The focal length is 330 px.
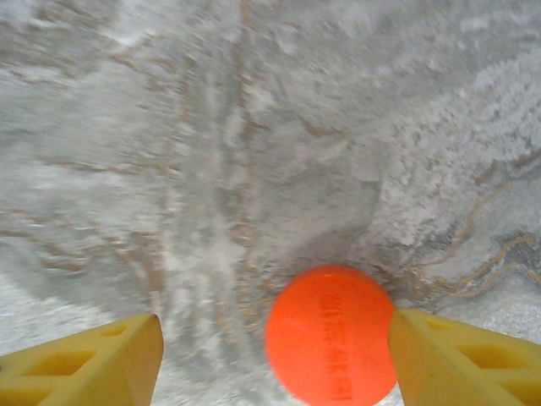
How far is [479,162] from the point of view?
12.5 centimetres

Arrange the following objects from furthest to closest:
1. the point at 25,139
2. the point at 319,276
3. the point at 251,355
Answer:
the point at 25,139
the point at 251,355
the point at 319,276

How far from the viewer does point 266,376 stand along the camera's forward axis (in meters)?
0.142

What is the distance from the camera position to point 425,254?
129mm

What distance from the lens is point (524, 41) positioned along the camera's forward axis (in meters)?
0.123

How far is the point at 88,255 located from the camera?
6.34 inches

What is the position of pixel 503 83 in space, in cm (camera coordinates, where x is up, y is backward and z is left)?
(4.6, -12.4, -8.8)

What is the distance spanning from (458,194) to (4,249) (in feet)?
0.719

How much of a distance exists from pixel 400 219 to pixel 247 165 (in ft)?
0.221

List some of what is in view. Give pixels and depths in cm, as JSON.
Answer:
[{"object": "orange bottle cap", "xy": [331, 334], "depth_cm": 11.9}]

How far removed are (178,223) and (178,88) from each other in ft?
0.205

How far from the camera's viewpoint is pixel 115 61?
15.9 cm

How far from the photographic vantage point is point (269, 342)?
124 millimetres

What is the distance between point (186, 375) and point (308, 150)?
0.377 ft

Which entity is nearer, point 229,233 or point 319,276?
point 319,276

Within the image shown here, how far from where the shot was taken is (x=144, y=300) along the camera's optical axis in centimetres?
15.4

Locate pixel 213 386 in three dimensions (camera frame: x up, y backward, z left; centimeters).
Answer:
(-8.2, -14.7, 2.6)
